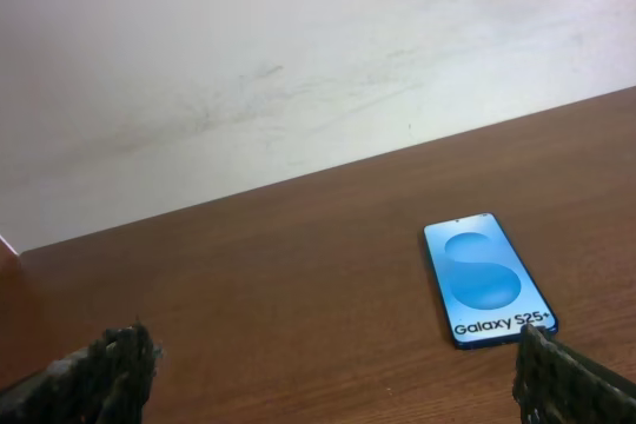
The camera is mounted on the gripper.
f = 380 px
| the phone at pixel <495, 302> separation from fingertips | 24.2cm |
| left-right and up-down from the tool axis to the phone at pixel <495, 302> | right: 12.1cm, down: 12.4cm |
